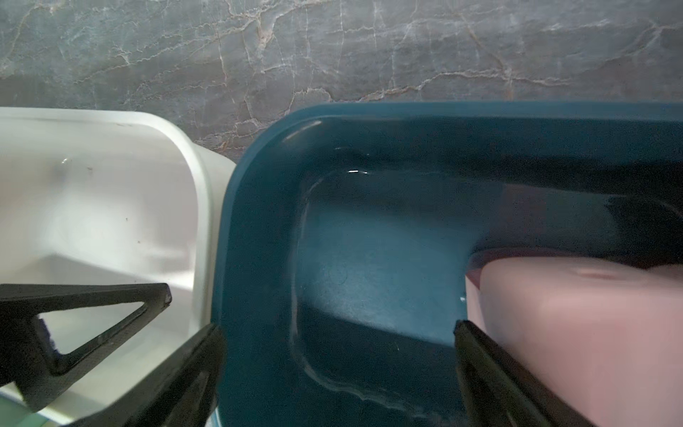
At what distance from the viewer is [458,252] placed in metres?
0.145

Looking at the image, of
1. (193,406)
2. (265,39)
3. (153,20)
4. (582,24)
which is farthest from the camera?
(153,20)

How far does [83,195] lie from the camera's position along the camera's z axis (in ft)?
0.731

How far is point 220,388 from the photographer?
113 millimetres

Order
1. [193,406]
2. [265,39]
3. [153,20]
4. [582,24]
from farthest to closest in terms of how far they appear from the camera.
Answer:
1. [153,20]
2. [265,39]
3. [582,24]
4. [193,406]

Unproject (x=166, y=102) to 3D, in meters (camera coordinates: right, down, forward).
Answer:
(-0.144, -0.083, 0.202)

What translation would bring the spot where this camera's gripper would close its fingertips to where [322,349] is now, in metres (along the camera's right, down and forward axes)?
(-0.010, 0.040, 0.068)

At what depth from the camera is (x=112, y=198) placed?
0.213 metres

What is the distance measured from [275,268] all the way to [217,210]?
0.051 m

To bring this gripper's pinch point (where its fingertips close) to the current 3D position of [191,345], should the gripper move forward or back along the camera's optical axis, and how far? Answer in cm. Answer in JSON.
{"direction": "back", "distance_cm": 1.7}

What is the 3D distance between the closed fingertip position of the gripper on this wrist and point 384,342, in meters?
0.073

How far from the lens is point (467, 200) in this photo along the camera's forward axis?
0.143 m

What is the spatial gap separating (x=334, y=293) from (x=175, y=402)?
10.3 centimetres

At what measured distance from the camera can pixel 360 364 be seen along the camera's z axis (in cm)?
15.7

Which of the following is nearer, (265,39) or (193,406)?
(193,406)

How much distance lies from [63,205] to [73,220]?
0.063 feet

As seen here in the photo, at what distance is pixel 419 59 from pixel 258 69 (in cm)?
11.6

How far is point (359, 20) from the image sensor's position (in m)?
0.163

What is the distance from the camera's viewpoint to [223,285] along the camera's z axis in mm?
114

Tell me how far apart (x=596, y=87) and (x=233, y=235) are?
0.678 feet

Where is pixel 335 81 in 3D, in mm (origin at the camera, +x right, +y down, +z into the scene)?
(-1, -82, 167)

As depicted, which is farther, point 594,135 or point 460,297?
point 460,297

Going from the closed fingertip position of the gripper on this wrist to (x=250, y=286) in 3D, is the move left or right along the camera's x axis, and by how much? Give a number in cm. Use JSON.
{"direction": "left", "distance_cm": 4.8}

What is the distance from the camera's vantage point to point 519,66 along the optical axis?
14.0 centimetres

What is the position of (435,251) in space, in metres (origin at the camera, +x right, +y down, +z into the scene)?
(0.061, 0.025, 0.148)

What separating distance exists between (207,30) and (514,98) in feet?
0.751
